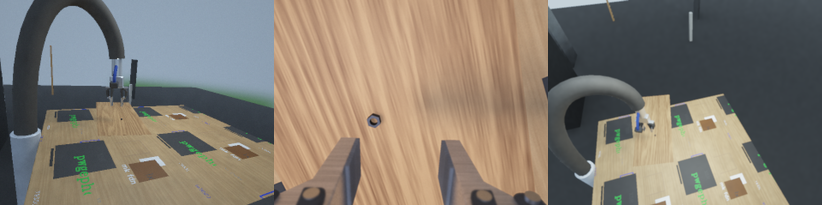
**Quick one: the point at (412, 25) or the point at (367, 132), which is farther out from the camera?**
point at (367, 132)

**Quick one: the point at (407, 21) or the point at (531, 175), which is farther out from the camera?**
point at (531, 175)

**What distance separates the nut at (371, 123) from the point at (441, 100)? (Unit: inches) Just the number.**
2.3

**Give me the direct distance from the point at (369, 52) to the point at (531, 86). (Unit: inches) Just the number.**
4.9

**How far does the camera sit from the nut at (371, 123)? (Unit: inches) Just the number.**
7.1

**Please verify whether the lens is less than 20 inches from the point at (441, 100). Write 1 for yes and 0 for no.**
1

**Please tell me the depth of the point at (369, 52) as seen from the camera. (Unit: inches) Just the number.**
6.5

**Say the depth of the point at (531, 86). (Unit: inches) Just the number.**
6.7

